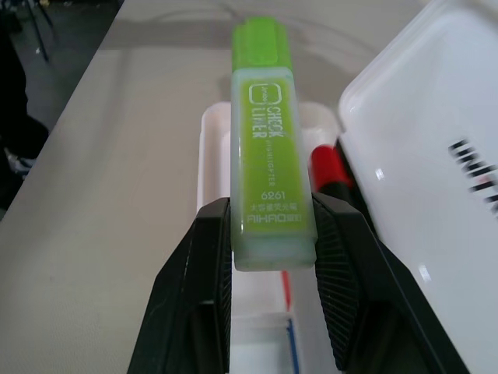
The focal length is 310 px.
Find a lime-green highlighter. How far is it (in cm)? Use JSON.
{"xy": [274, 227], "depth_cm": 8.7}
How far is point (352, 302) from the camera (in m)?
0.06
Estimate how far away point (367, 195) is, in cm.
17.4
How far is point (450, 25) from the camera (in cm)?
16.3
